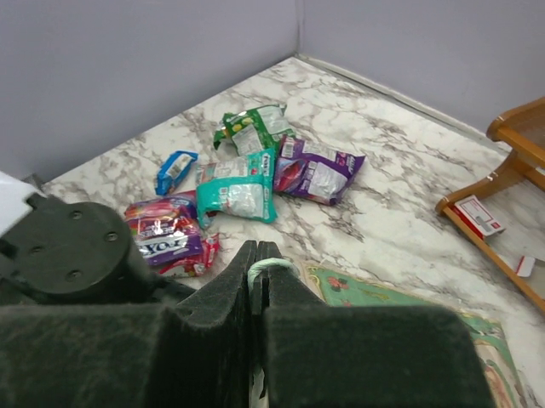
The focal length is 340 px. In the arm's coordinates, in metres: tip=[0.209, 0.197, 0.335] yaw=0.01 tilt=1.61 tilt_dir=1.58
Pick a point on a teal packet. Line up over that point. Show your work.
Teal packet: at (235, 187)
Going straight down, the gripper lands at: (297, 403)
Error right in the image ≈ -0.082 m
Error up in the image ≈ 0.311 m
Image right, in the arm's axes = (cos(yaw), sin(yaw)) = (cos(0.01), sin(0.01)) = (1.000, 0.010)
Image up, in the arm's axes = (-sin(yaw), cos(yaw)) = (-0.010, 1.000)
Move = error right × image right + error up × image up = -0.082 × (1.000, 0.010) + 0.311 × (-0.010, 1.000) = (-0.085, 0.310) m
Goal = tip + move = (0.209, 0.197) + (-0.085, 0.310) = (0.124, 0.507) m
Length of the move = √((-0.085)² + 0.310²) = 0.321 m
Lined up already (within 0.02 m)? 0.321 ≥ 0.02, so no
